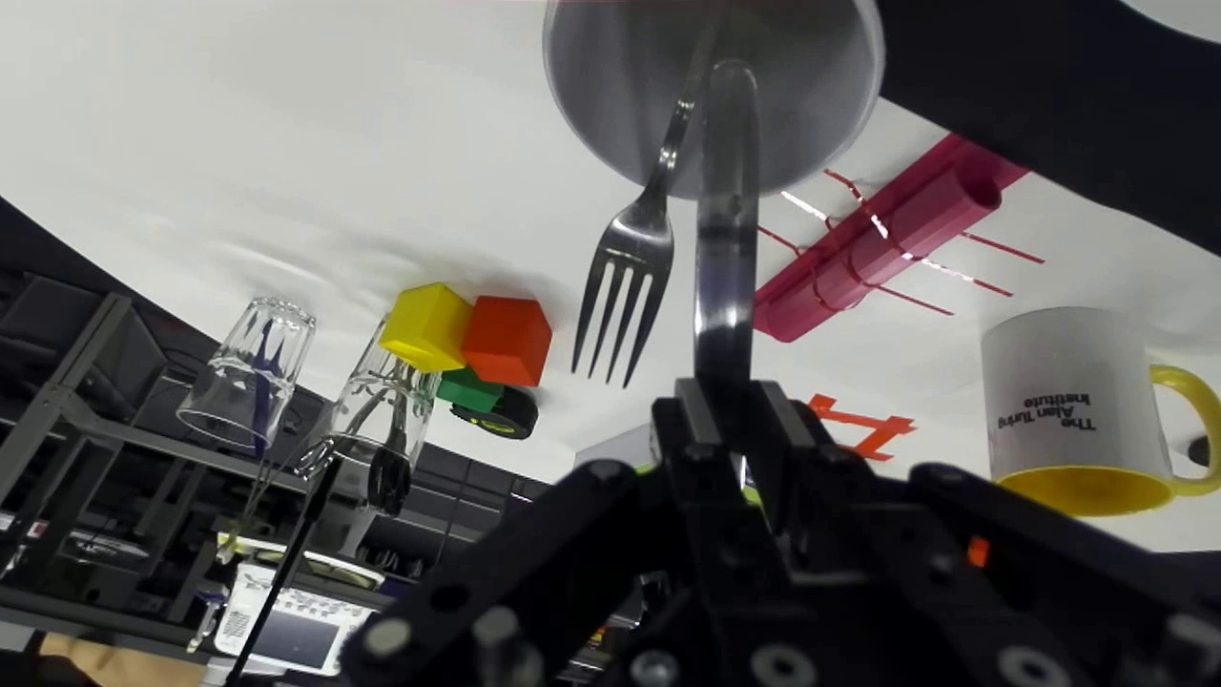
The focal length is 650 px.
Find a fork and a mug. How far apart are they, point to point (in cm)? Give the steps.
Fork: pixel (637, 237), depth ≈ 20.9 cm
Mug: pixel (1079, 451), depth ≈ 33.5 cm
Difference across the image ≈ 25.0 cm
Depth difference = 33.5 - 20.9 = 12.6 cm
Distance = √(difference across the image² + depth difference²) = √(25.0² + 12.6²) = 28.0 cm
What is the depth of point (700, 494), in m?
0.112
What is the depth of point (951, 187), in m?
0.293
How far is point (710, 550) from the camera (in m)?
0.093
